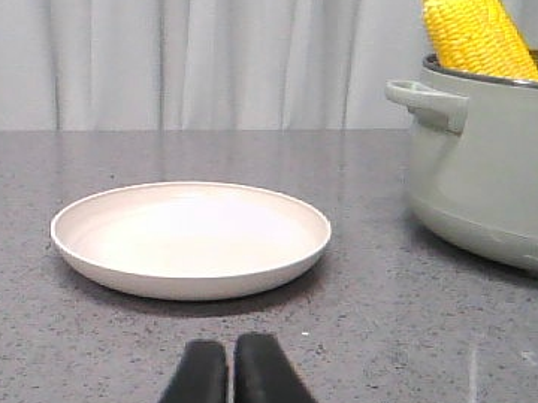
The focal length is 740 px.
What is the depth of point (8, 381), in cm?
38.2
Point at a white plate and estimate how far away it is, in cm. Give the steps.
Location: (168, 239)
Edge pixels: (54, 240), (328, 240)
Apparent size = 328 - 54 = 274 px
True size ~ 19.0 cm
Depth = focal length * true size / apparent size = 740 * 19.0 / 274 = 51.3 cm
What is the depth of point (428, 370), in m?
0.397
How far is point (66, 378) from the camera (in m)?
0.384
